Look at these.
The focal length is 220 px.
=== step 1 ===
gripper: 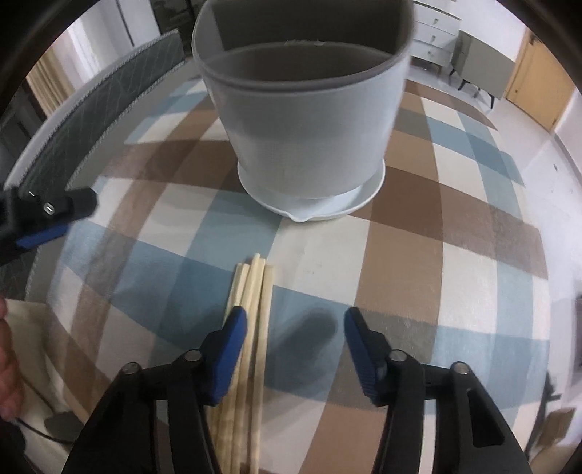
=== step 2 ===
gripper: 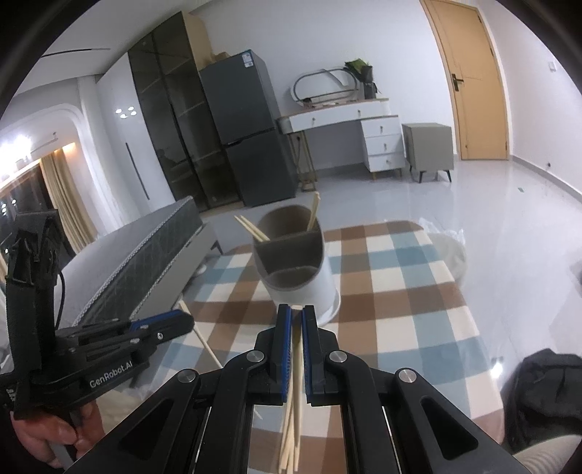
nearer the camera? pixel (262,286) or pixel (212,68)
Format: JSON {"answer": "pixel (262,286)"}
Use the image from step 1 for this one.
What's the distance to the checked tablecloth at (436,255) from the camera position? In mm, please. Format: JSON {"answer_mm": 145}
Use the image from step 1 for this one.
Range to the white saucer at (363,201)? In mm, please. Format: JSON {"answer_mm": 147}
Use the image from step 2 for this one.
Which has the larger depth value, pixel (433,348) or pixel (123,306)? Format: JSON {"answer": "pixel (123,306)"}
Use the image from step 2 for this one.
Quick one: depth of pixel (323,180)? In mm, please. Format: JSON {"answer_mm": 2182}
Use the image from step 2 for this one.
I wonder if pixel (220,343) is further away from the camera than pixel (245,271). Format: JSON {"answer": false}
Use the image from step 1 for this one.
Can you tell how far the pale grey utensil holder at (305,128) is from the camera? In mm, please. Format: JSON {"answer_mm": 82}
